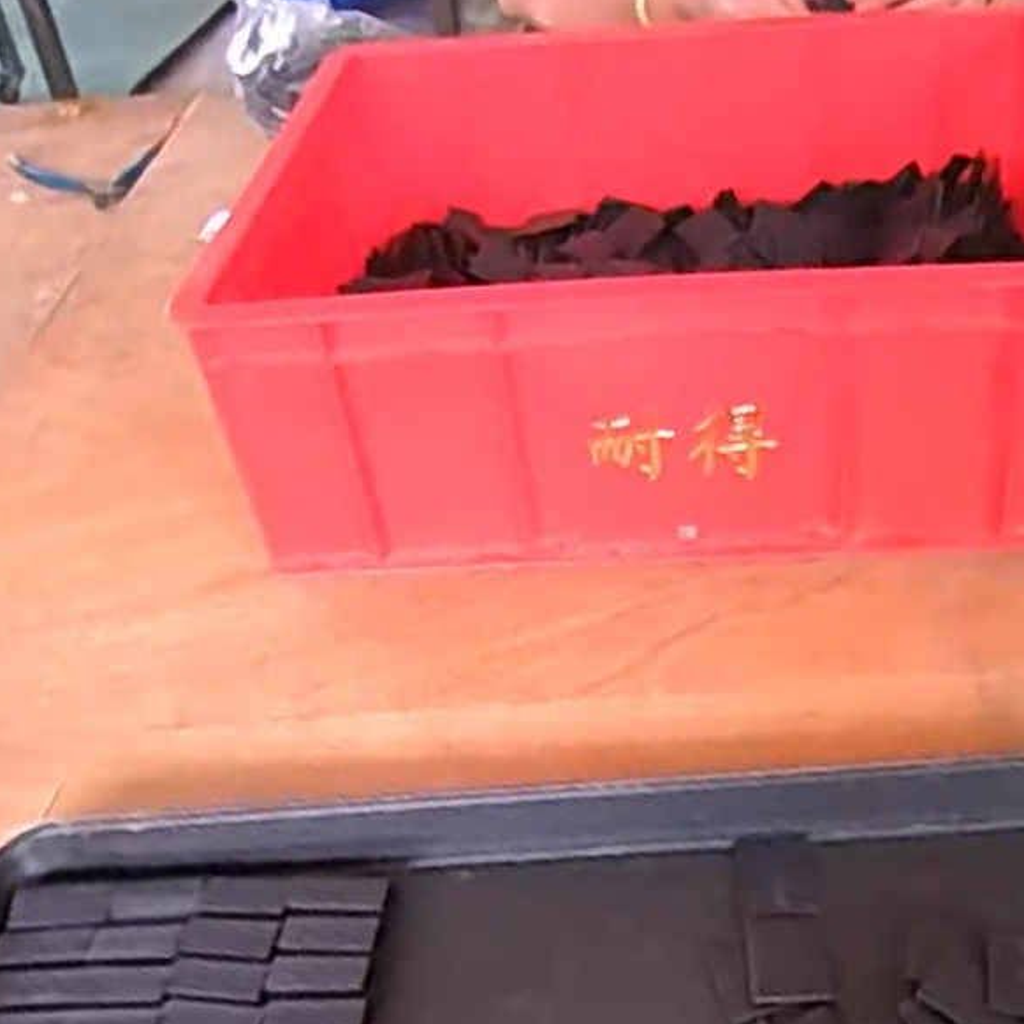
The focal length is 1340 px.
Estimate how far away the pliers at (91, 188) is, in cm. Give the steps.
Edge pixels: (7, 162), (163, 146)
Actual span across the line of sight ≈ 12.1 cm
Apparent span = √((163 - 7)² + (162 - 146)²) = 157 px
Depth = focal length × actual span / apparent span = 1340 × 12.1 / 157 = 103.3 cm
